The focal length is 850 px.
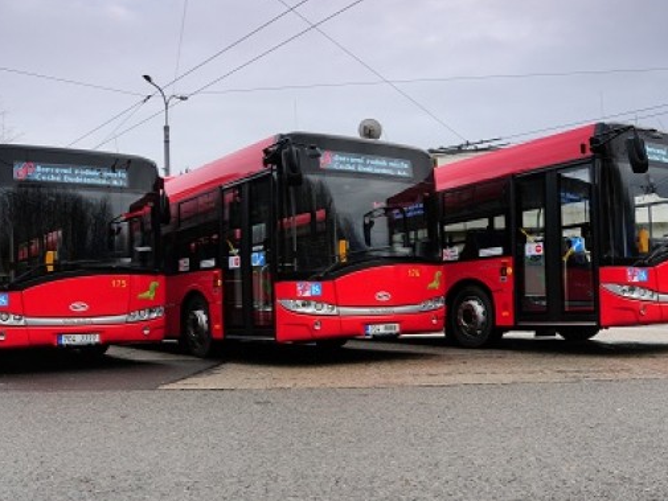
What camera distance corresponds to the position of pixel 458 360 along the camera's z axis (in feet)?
36.6

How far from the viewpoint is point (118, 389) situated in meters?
8.80

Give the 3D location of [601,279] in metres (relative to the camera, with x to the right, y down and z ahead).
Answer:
(3.50, 0.38, 11.25)

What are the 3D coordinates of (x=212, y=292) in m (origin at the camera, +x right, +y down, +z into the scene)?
(-1.79, 0.62, 12.41)

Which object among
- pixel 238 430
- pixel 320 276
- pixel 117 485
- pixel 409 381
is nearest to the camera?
pixel 117 485

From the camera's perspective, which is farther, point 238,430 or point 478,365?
point 478,365

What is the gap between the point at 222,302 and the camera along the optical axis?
479 inches

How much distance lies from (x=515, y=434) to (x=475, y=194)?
26.3ft

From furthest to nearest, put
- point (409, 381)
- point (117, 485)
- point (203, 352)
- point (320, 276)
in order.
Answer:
1. point (203, 352)
2. point (320, 276)
3. point (409, 381)
4. point (117, 485)

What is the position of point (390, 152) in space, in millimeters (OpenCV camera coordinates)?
(772, -1331, 11561)

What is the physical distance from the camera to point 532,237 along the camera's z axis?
40.9 ft

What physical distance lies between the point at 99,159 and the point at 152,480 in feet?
23.5

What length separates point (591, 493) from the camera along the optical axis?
14.2ft

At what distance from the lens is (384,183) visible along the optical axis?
1128cm

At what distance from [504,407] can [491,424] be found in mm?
791

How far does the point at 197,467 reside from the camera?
5046mm

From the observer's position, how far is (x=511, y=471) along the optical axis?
15.8 feet

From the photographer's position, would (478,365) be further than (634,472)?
Yes

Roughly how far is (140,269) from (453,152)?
23899 mm

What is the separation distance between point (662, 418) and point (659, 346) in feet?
23.6

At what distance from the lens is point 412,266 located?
11.2 metres

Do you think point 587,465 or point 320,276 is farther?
point 320,276

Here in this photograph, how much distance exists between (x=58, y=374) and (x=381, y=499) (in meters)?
7.29
